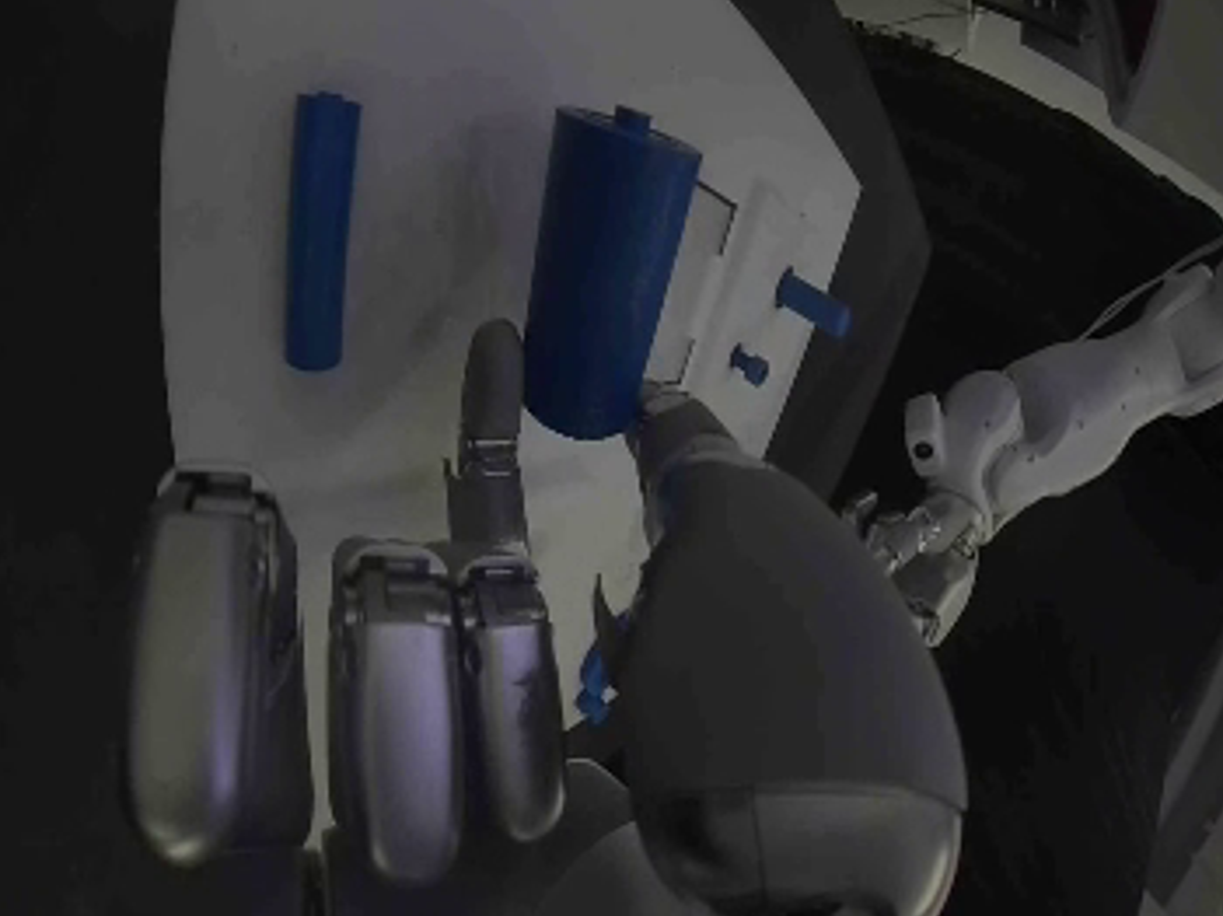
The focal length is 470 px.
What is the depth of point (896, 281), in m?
0.468
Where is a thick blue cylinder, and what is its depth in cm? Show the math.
Pixel: (326, 127)
Opposite edges: (310, 369), (328, 97)
Size in the image = √((328 - 310)² + (369 - 97)²) = 273 px
Real size ≈ 5.0 cm
Depth = focal length · real size / size in the image = 470 · 5.0 / 273 = 8.6 cm
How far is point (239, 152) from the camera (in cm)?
8.1
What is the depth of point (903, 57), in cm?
89.6
